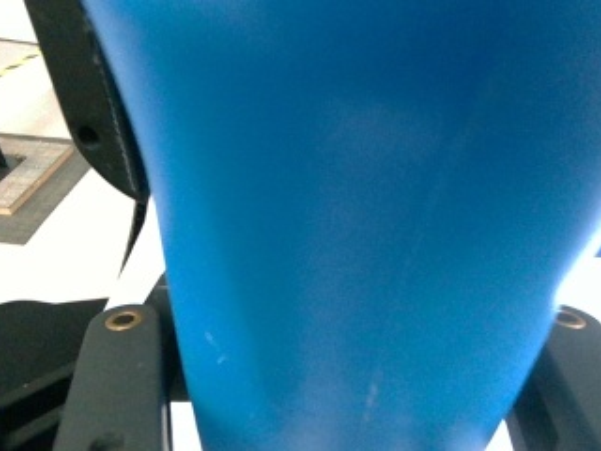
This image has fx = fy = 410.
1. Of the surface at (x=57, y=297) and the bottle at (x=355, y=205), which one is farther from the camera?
surface at (x=57, y=297)
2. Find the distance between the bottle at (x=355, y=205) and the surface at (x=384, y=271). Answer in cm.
1.0
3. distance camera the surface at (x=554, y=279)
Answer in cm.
5.1
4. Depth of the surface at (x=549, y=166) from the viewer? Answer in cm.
4.0
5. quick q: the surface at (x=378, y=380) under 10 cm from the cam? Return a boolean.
True
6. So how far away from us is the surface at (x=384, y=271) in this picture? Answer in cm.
4.7
